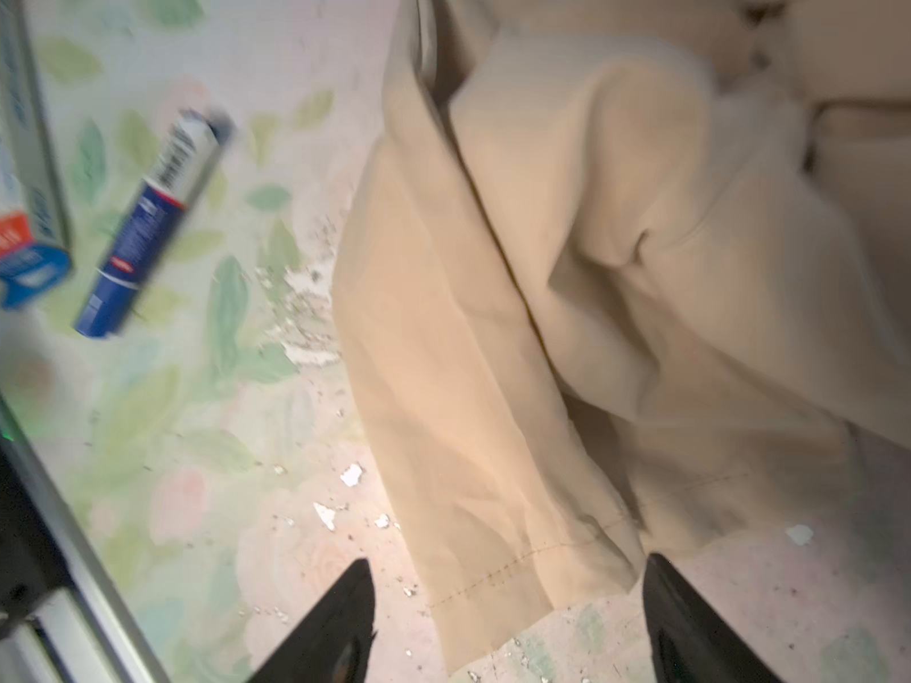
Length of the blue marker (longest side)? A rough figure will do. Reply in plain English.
5 inches end to end.
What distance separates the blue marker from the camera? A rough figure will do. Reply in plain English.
Its depth is about 8 inches.
